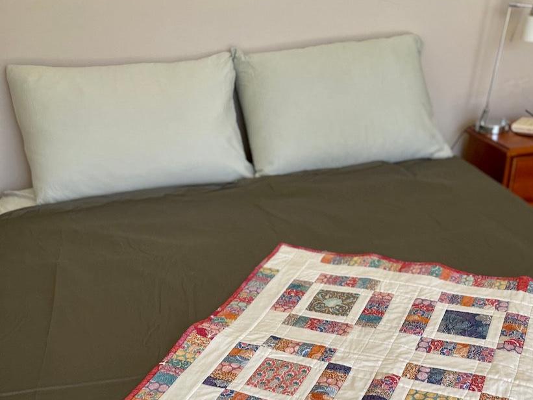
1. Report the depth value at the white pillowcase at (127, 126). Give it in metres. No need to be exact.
I'd estimate 2.8m.
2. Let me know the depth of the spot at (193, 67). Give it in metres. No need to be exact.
2.8m from the camera.
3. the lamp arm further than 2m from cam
yep
